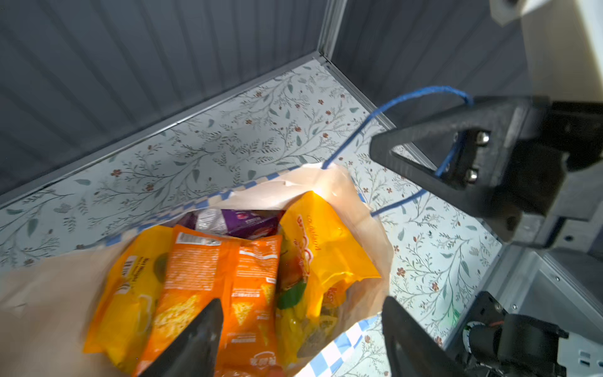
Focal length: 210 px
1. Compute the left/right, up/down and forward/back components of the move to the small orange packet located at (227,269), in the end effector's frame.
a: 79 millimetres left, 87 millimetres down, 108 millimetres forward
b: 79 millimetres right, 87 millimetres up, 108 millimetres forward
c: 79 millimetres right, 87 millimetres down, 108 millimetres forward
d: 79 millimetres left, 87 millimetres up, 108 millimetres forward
a
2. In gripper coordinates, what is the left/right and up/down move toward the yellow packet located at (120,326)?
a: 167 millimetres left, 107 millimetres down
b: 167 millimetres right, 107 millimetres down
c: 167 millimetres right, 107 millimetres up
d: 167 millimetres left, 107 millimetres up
a
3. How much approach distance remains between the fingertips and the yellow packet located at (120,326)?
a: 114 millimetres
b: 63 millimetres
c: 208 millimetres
b
